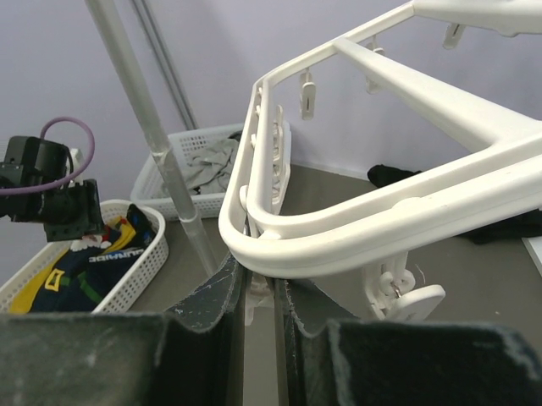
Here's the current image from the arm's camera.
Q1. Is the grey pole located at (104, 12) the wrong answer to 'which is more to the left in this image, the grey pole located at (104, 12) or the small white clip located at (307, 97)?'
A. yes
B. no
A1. B. no

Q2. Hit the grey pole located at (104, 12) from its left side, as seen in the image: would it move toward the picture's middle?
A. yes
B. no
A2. A. yes

